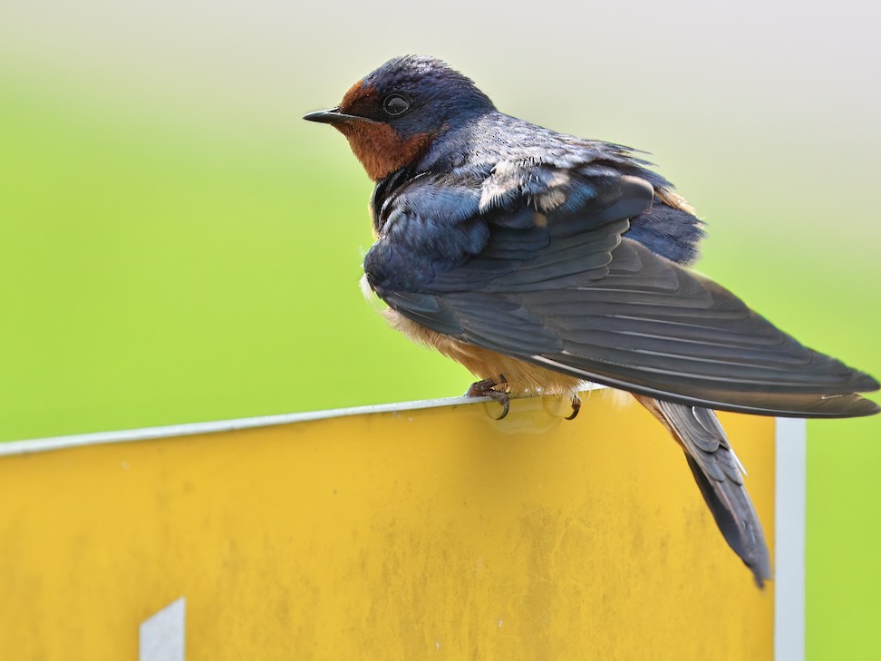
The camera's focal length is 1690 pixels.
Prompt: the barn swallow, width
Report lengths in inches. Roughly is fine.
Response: 2 inches

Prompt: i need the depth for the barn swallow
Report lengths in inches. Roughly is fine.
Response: 14 inches

